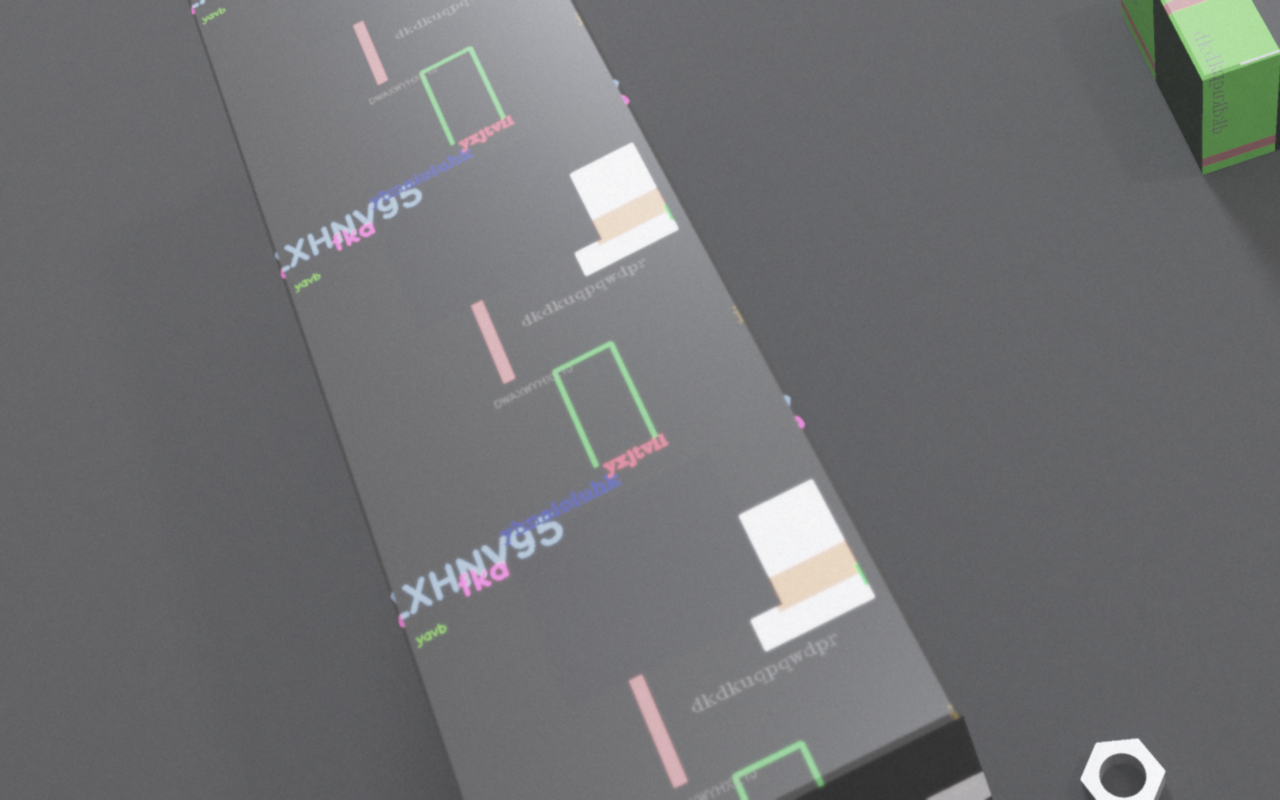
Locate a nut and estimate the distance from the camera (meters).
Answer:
(1117,756), 0.392 meters

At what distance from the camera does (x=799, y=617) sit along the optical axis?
22.7 centimetres

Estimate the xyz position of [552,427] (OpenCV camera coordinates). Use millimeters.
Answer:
(-13, 4, 252)

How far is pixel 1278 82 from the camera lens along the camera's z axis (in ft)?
1.445

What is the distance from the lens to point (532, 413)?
0.255 m

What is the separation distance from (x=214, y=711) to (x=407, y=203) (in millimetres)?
237

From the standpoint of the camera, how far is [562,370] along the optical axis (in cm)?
25.7

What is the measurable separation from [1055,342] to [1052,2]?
119mm

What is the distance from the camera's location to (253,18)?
0.315m

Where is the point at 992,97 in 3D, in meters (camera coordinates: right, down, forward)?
(0.103, -0.089, 0.501)

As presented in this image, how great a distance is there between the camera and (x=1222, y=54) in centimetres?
43.5

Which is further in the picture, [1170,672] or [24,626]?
[24,626]

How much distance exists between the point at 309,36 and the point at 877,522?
0.677 ft

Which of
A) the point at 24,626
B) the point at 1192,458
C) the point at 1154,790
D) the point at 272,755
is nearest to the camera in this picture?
the point at 1154,790

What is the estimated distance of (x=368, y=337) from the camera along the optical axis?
270mm

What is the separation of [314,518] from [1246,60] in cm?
28.2

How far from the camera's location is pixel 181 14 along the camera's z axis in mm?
619

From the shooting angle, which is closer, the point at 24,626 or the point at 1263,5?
the point at 1263,5
